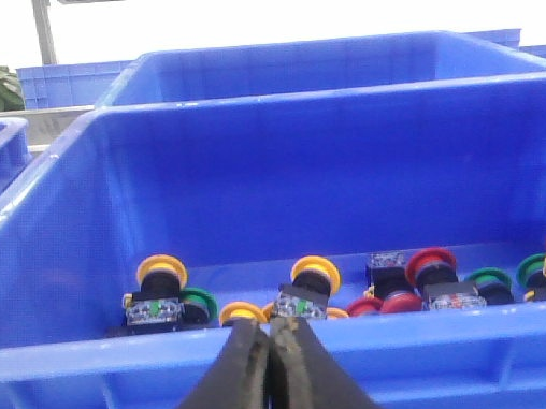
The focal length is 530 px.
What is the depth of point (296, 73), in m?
0.743
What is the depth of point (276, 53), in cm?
73.0
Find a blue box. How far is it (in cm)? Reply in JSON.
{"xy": [178, 75], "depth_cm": 72.9}
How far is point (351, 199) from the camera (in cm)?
48.4
